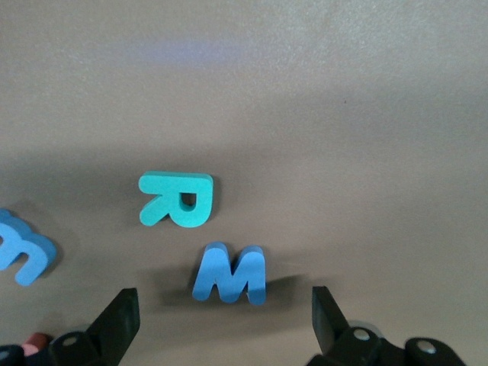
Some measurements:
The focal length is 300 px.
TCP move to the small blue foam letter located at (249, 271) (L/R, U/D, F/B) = right by 0.013m, then up by 0.017m, then back by 0.012m
